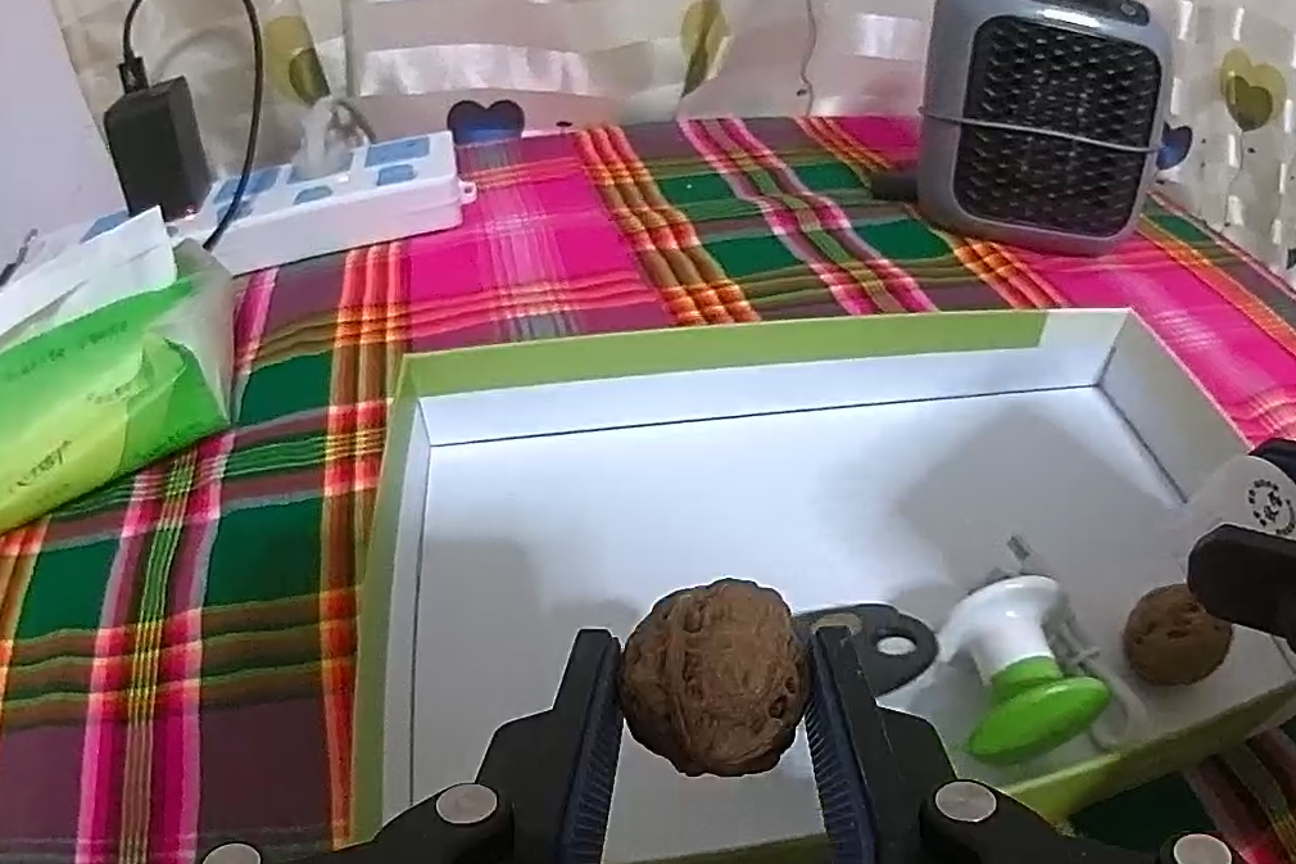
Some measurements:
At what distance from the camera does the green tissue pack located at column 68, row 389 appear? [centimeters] about 20.1 centimeters
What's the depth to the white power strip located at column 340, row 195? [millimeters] about 324 millimeters
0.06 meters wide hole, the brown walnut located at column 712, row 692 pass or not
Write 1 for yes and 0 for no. 1
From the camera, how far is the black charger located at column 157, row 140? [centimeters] about 28.4 centimeters
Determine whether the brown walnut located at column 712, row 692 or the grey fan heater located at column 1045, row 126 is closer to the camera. the brown walnut
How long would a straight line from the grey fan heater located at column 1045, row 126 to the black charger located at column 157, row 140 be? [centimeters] about 41.3 centimeters
